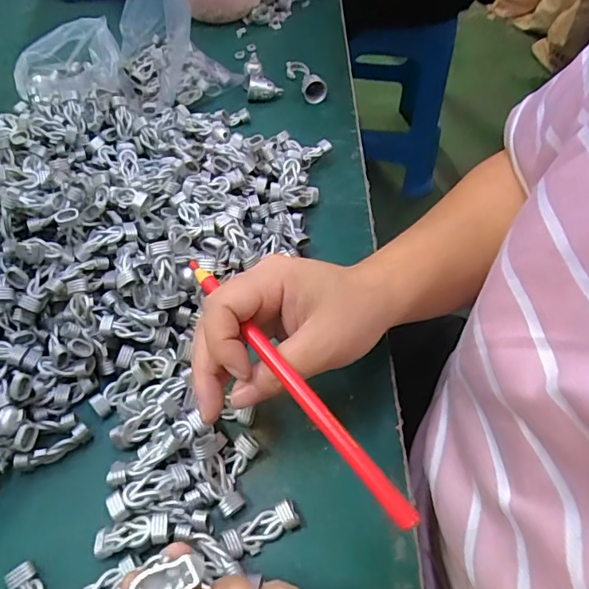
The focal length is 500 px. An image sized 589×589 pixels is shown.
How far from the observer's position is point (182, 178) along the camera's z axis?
1.260ft

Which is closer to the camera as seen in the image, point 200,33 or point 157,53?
point 157,53

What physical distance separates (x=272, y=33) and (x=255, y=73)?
0.118m

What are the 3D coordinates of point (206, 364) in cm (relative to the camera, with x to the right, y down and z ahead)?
(-4.7, 3.6, 25.9)

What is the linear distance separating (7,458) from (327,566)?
7.85 inches

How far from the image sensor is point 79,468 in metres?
0.303

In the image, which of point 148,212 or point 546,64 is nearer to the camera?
point 148,212

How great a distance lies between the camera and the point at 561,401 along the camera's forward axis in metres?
0.222

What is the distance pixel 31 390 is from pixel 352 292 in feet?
0.682

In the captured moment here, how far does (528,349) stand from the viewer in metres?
0.247

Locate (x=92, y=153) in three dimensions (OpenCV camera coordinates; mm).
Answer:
(-174, -122, 407)

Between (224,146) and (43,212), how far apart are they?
15.5cm

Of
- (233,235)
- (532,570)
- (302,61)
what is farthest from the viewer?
(302,61)

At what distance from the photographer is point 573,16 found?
4.733 ft

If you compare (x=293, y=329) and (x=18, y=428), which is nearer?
(x=293, y=329)

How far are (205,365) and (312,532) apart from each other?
4.61 inches

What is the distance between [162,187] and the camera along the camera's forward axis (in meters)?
0.374

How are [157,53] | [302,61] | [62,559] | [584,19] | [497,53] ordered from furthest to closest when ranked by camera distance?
1. [497,53]
2. [584,19]
3. [302,61]
4. [157,53]
5. [62,559]

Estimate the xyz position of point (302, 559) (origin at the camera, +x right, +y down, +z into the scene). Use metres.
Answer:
(0.004, 0.145, 0.283)

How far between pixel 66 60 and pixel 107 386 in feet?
1.214

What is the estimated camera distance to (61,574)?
0.273 m

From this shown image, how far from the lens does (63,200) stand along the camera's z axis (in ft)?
1.124

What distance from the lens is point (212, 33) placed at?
590mm
